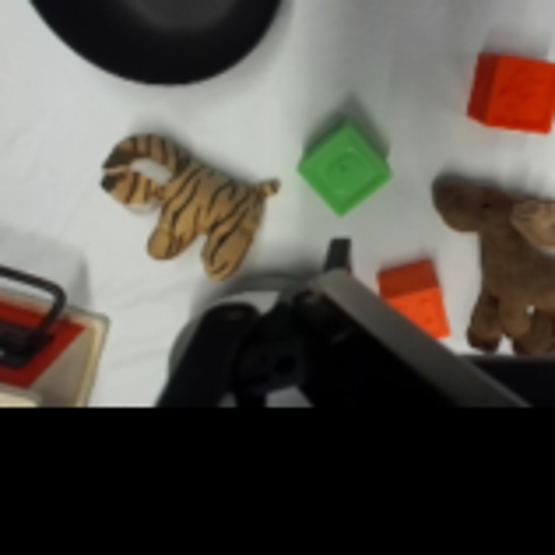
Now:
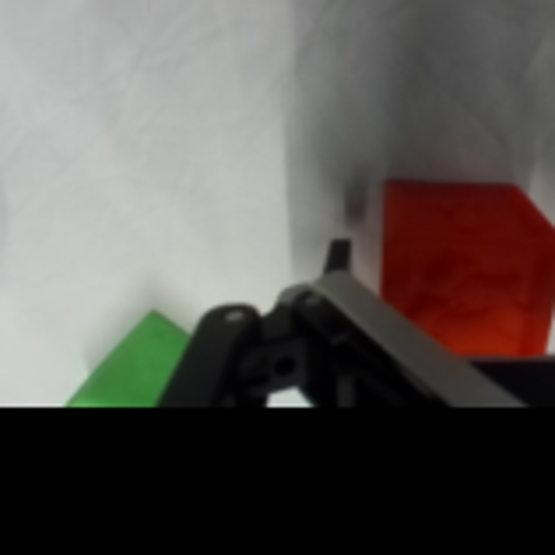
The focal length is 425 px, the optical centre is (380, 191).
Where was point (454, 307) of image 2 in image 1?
[517, 85]
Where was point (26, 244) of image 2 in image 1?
[295, 67]
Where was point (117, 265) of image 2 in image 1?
[338, 83]
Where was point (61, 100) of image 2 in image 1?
out of view
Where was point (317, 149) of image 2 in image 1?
[448, 32]
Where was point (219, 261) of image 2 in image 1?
[390, 86]
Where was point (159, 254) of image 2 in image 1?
[361, 79]
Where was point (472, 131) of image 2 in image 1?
[517, 31]
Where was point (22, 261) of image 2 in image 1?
[290, 77]
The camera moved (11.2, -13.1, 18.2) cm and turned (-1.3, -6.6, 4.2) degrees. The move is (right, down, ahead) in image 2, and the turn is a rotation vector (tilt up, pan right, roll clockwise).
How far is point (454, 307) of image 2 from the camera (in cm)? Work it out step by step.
In image 1: (517, 85)
Lens distortion: small
Without the rotation = (517, 85) rotated by (1.3, 6.6, -4.2) degrees = (565, 58)
Parallax in y = 58 - 307 = -249 px
Pixels from centre = 58 - 191 = -133 px
Depth = (focal length * move down - pixels from centre * move ahead) / parallax = (425 * (-13.1) - (-133) * 18.2) / (-249) = (-5567.5 - (-2420.6)) / (-249) = -3146.9 / (-249) = 12.6 cm
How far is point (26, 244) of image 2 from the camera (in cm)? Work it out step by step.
In image 1: (295, 67)
Lens distortion: small
Without the rotation = (295, 67) rotated by (1.3, 6.6, -4.2) degrees = (336, 63)
Parallax in x = 336 - 26 = 310 px
Pixels from centre = 336 - 380 = -44 px
Depth = (focal length * move right - pixels from centre * move ahead) / parallax = (425 * 11.2 - (-44) * 18.2) / 310 = (4760 - (-800.8)) / 310 = 5560.8 / 310 = 17.9 cm
